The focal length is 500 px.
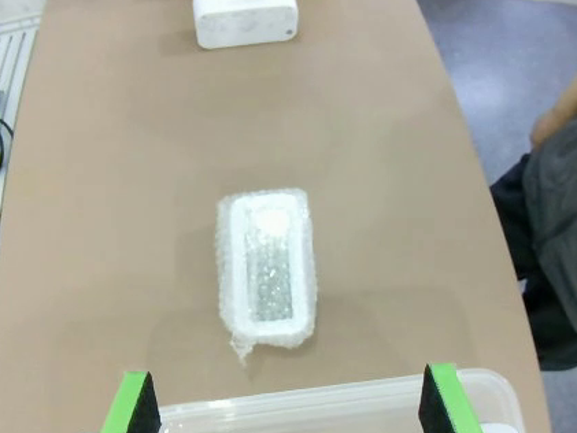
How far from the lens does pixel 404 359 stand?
48.7cm

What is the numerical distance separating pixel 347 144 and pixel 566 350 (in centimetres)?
51.9

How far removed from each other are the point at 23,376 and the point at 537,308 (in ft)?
2.452

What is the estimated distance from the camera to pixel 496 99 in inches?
73.61

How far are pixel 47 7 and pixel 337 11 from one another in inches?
18.58

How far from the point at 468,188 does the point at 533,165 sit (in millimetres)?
201

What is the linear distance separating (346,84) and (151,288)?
36.0cm

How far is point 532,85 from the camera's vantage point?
193.0 cm

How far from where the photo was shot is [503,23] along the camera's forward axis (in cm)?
209.7

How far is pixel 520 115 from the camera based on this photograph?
6.040 feet

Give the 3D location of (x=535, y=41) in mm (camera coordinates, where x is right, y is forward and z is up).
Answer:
(1161, 2068, 834)

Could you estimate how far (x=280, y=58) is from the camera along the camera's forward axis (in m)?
0.662

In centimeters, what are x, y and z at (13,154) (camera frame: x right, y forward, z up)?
(-35.9, 58.3, 8.5)

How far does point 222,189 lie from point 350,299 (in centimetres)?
18.9

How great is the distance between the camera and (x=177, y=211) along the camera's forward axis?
1.813 feet

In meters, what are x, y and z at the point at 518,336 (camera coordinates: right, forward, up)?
(0.254, 0.501, -0.130)

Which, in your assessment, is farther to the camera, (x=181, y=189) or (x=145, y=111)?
(x=145, y=111)

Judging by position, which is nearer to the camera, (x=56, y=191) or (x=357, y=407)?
(x=357, y=407)

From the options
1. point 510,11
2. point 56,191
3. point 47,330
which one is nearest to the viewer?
point 47,330

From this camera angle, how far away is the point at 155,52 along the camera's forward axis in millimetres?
662

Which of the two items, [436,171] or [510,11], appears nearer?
[436,171]

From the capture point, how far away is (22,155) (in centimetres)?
58.2

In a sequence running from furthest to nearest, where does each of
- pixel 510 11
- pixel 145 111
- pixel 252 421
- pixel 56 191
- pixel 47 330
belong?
pixel 510 11 > pixel 145 111 > pixel 56 191 > pixel 47 330 > pixel 252 421
